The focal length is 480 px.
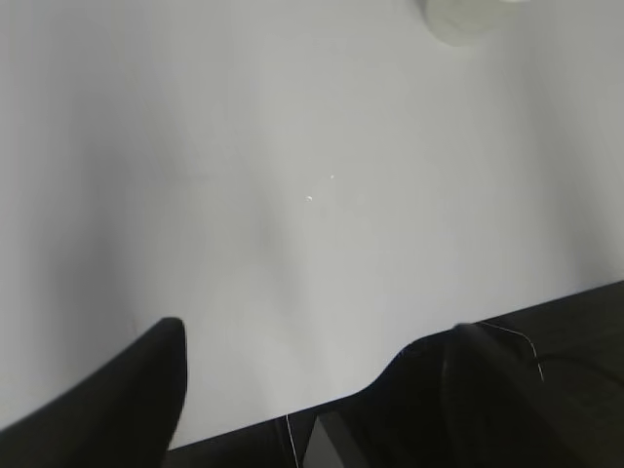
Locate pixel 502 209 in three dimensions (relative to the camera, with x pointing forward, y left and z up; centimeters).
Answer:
(36.8, -14.5, 0.7)

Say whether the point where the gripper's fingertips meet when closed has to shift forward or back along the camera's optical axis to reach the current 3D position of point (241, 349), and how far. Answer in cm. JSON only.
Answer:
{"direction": "forward", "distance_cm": 21.3}

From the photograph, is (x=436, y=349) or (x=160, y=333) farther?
(x=436, y=349)

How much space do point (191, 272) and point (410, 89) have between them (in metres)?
0.217

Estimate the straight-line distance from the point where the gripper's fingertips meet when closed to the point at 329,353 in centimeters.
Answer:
22.8

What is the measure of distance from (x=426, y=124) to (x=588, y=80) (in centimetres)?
14.1

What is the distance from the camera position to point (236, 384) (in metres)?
0.330

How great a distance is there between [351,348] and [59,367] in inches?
7.72

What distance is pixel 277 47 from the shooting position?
1.216 feet

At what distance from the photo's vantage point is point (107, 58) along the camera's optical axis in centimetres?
35.5

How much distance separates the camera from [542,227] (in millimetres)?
368

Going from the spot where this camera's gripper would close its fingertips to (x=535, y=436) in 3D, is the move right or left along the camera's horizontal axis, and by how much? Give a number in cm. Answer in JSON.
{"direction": "right", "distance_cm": 3.4}

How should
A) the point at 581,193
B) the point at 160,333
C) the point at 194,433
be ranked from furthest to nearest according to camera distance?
1. the point at 581,193
2. the point at 194,433
3. the point at 160,333

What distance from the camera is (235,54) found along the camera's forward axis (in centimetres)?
36.6

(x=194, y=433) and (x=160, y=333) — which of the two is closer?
(x=160, y=333)

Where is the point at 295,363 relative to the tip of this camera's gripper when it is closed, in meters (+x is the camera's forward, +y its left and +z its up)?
(0.215, 0.013, -0.069)

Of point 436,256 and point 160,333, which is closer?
point 160,333

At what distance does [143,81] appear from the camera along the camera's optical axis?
0.356 metres

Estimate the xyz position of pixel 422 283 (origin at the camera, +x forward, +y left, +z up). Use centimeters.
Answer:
(35.3, -8.1, -4.8)

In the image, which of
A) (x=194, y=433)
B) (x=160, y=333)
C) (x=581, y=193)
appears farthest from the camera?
(x=581, y=193)

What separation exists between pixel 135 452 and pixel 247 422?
0.255 metres

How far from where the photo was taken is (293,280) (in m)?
0.345

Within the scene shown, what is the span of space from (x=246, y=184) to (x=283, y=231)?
4.4cm

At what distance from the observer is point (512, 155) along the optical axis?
37.5 centimetres

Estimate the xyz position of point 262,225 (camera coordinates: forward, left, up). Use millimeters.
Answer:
(349, 36, -5)

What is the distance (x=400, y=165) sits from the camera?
0.366 m

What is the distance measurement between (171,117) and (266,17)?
108mm
